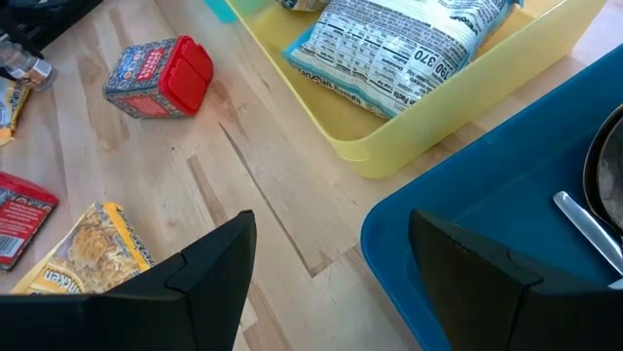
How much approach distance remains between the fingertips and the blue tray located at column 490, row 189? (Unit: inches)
2.7

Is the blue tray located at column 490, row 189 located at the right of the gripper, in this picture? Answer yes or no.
yes

